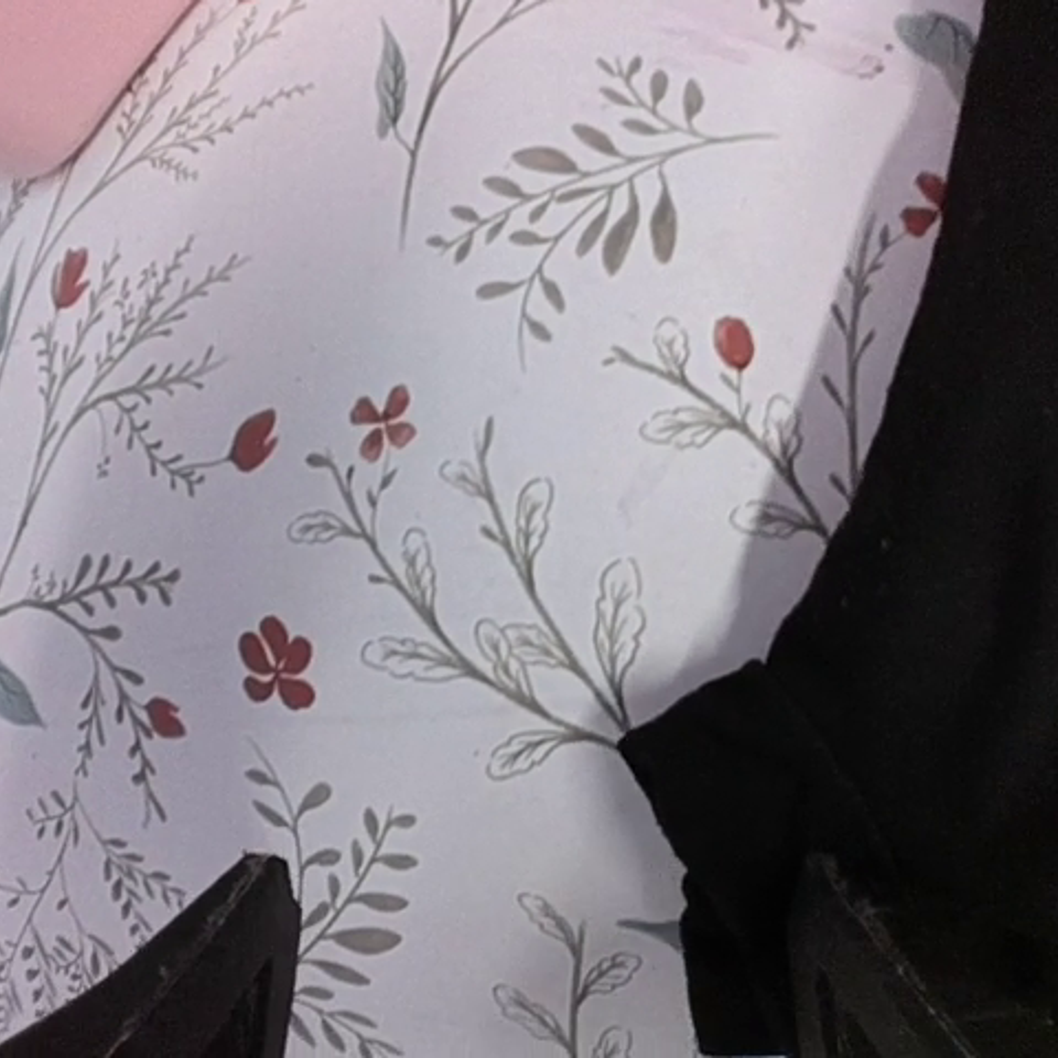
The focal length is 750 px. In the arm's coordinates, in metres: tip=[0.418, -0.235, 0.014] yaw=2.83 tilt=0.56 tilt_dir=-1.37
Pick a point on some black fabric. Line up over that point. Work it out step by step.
Black fabric: pixel (995, 706)
Going straight down, the gripper lands at: (568, 863)
Gap right in the picture: about 0.057 m
Gap up in the picture: about 0.028 m
Picture right, in the arm's axes = (cos(yaw), sin(yaw)) = (cos(2.83), sin(2.83)) = (-0.952, 0.307)
Picture up, in the arm's axes = (-sin(yaw), cos(yaw)) = (-0.307, -0.952)
Move = gap right * picture right + gap up * picture up = 0.057 * (-0.952, 0.307) + 0.028 * (-0.307, -0.952) = (-0.063, -0.009) m
New position = tip + move = (0.418, -0.235) + (-0.063, -0.009) = (0.355, -0.244) m
Distance to move = sqrt((-0.063)^2 + (-0.009)^2) = 0.064 m
Lined up before the move (within 0.02 m)? 0.064 >= 0.02, so no
